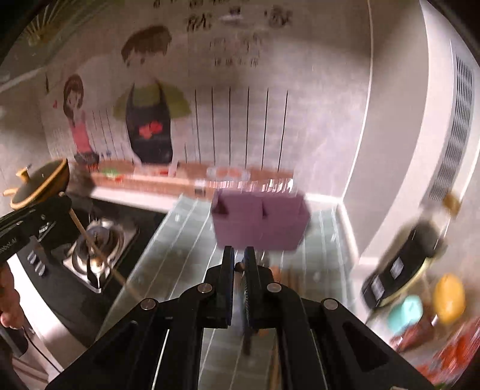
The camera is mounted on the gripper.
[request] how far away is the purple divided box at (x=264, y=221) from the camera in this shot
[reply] 12.9 in
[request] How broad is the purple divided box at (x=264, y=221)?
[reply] 4.7 in
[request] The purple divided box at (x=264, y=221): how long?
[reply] 7.0 in
